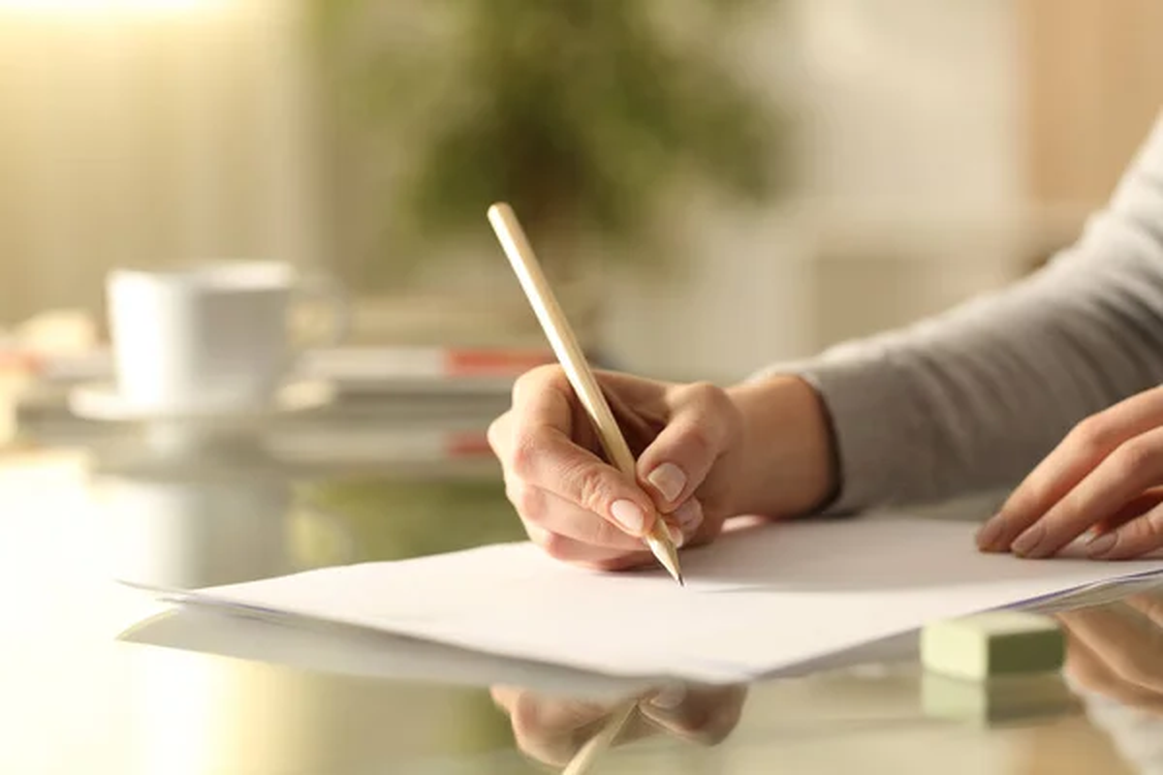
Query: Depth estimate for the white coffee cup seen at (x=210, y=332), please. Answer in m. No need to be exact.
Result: The depth is 1.41 m.
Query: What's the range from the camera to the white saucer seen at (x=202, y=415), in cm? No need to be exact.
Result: 139 cm or so.
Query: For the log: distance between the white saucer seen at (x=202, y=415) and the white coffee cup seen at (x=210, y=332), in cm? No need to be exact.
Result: Best guess: 5 cm.
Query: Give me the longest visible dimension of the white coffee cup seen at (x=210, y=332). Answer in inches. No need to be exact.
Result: 5 in.
